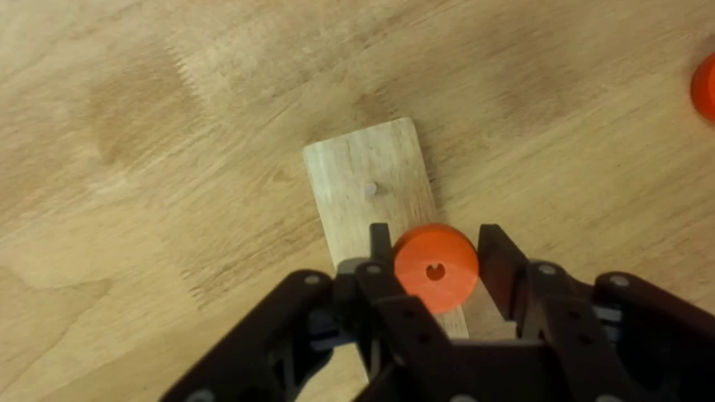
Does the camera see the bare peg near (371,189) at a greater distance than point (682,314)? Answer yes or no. Yes
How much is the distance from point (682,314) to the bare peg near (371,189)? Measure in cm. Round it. 12
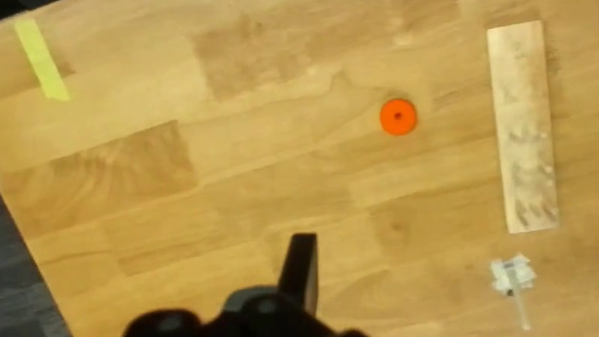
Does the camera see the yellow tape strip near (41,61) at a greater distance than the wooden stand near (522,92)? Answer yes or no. Yes
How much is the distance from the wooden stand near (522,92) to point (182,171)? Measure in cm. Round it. 37
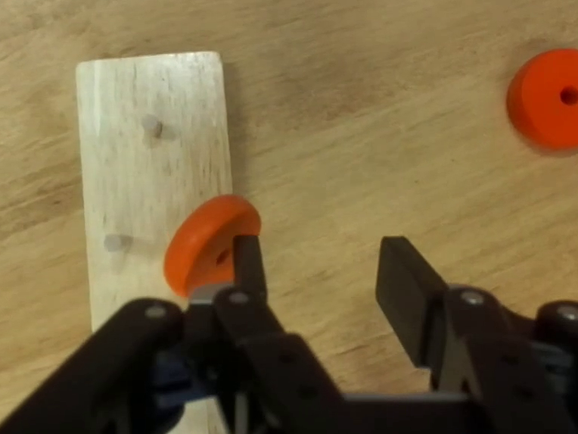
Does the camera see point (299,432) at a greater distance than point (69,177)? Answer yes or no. No
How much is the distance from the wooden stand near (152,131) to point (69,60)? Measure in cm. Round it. 5
